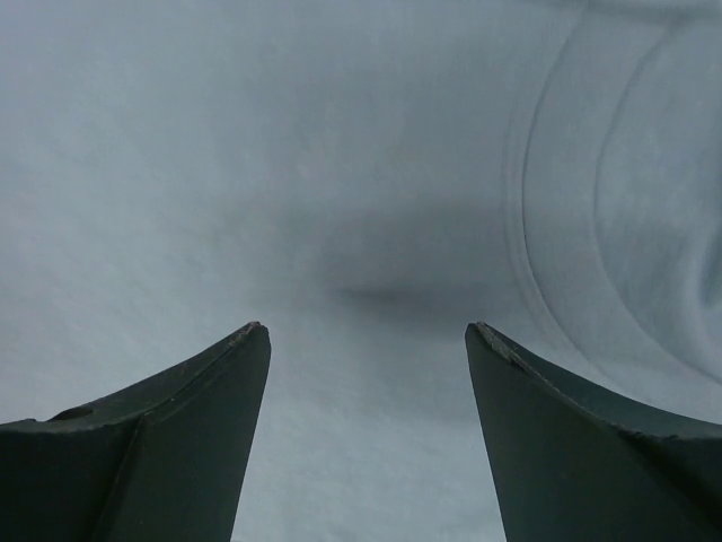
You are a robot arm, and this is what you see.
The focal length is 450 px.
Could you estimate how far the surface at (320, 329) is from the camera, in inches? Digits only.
7.3
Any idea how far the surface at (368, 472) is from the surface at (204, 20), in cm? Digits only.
19.8
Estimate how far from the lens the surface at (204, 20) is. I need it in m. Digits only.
0.144
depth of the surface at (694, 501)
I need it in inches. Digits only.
2.0
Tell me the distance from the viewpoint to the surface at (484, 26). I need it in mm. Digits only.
131
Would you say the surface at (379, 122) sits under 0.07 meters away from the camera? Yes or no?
no
